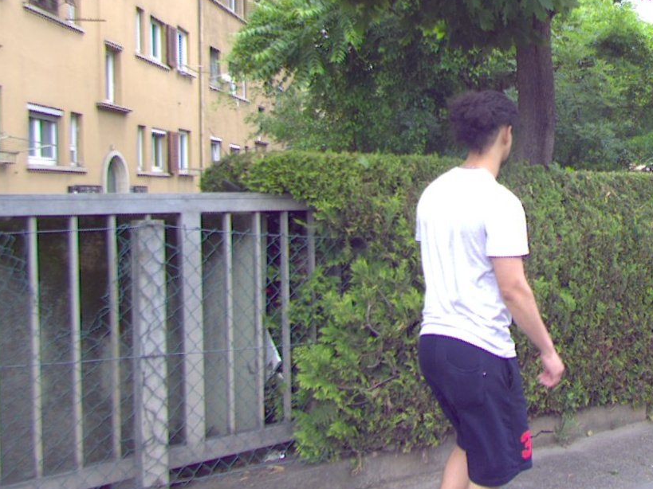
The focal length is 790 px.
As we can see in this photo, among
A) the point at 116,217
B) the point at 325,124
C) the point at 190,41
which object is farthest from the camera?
the point at 190,41

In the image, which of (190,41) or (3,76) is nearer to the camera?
(3,76)

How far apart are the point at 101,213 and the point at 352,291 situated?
111 centimetres

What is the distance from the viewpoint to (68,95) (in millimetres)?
17846

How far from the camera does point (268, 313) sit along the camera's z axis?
12.4 ft

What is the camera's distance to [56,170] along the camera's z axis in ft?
57.0

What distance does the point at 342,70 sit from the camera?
13.2 m

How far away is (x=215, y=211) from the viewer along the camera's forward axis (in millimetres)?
3657

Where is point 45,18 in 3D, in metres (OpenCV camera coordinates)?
(-5.40, -4.31, 16.91)

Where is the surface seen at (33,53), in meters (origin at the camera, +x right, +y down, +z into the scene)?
(-5.47, -3.54, 16.50)

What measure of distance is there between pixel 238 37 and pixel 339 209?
10.2 meters

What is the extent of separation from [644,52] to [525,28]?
8.59m

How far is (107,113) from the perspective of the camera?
1977 centimetres

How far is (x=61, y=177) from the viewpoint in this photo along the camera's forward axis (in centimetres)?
1758

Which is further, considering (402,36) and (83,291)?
(402,36)

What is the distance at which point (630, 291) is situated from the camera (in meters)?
4.63

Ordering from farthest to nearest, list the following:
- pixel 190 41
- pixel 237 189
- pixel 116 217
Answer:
pixel 190 41 → pixel 237 189 → pixel 116 217

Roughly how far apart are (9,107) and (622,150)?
35.9 ft

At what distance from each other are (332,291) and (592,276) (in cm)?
166

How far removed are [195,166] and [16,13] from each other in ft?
29.6

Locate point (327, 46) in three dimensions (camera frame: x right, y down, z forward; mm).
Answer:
(36, -3164, 13309)

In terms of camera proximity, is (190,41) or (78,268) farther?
(190,41)

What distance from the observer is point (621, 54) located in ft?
38.5
